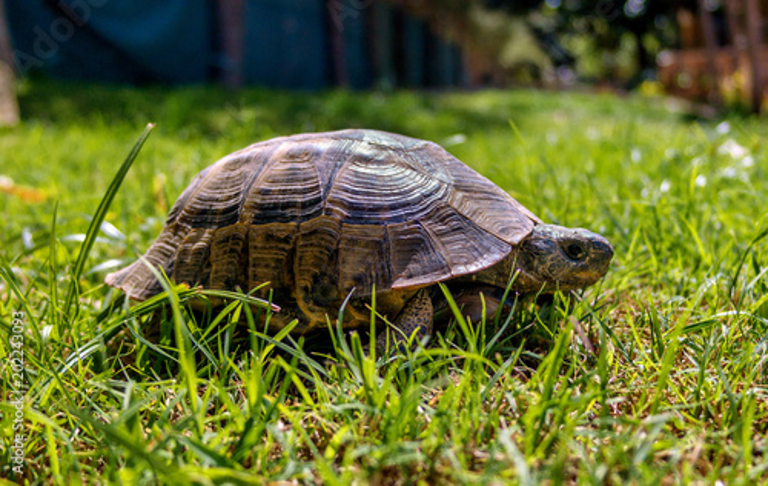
What would you say the width of the green grass blade at [100, 219] is, in m? Return JSON.
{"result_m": 0.005}
Before I go further, how long is the green grass blade at [100, 219], in m? Return JSON.
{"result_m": 0.087}
Can u tell how long the tortoise shell at [334, 225] is
I need it in m. Return JSON.
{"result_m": 0.196}
Compute the depth of the green grass blade at [100, 219] in camera coordinates. I need it in m. Return JSON.
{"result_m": 0.317}
